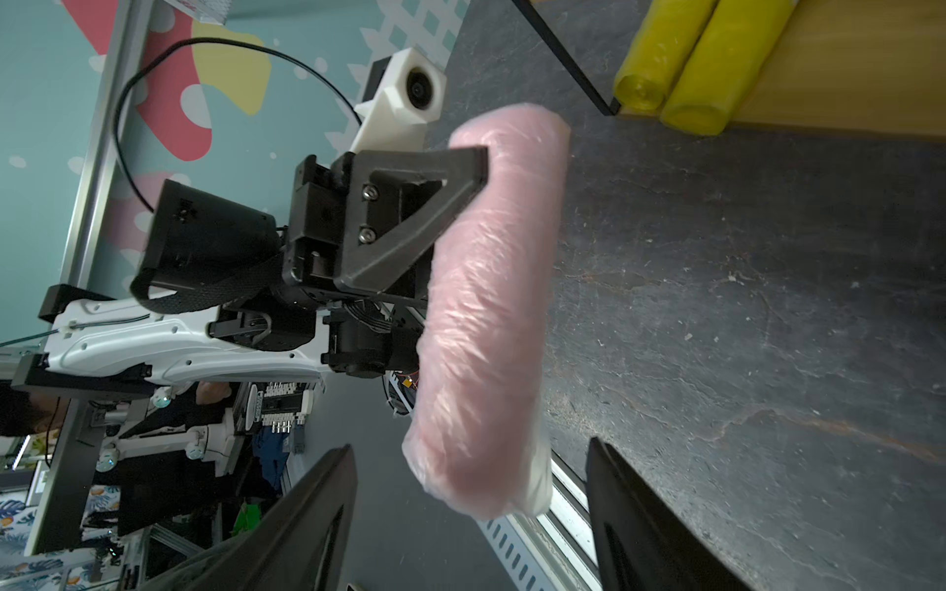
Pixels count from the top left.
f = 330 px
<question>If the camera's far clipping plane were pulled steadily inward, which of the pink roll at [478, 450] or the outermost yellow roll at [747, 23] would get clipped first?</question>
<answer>the outermost yellow roll</answer>
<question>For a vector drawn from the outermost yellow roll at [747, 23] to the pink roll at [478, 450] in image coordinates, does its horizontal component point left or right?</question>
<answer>left</answer>
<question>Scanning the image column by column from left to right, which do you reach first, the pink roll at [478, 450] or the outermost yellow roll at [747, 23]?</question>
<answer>the pink roll</answer>
